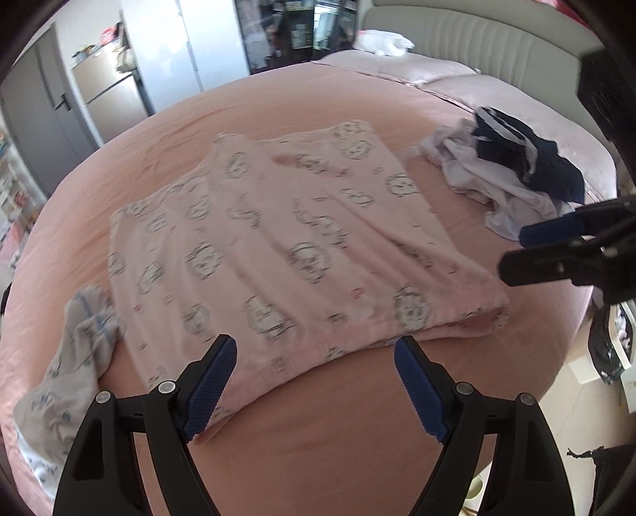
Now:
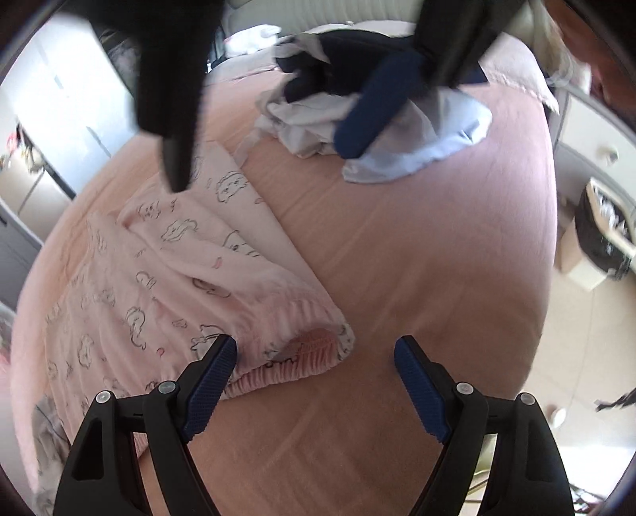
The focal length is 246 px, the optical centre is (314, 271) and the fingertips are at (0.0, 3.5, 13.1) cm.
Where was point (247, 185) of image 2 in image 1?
[420, 192]
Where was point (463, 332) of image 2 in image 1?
[533, 342]
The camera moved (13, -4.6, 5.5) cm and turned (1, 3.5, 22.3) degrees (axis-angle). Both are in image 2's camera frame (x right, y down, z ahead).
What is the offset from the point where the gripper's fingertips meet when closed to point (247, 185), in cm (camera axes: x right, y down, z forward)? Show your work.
In image 1: (420, 192)
Lens distortion: too large to triangulate
Depth by eye ≈ 21.8 cm
Right of the camera ≈ -6.3 cm
Down from the camera ≈ -8.2 cm
Offset = (right, down, depth) - fingertips = (-6.3, -8.2, 21.8) - (0.0, 3.5, 13.1) = (-6.3, -11.7, 8.7) cm
Between the fingers? no
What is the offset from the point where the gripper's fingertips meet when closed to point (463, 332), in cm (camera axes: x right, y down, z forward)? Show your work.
In image 1: (533, 342)
Lens distortion: too large to triangulate
Depth by eye ≈ 11.5 cm
Right of the camera ≈ 8.3 cm
Down from the camera ≈ 3.4 cm
Offset = (right, down, depth) - fingertips = (8.3, 3.4, 11.5) - (0.0, 3.5, 13.1) = (8.3, -0.1, -1.6) cm
Between the fingers? no
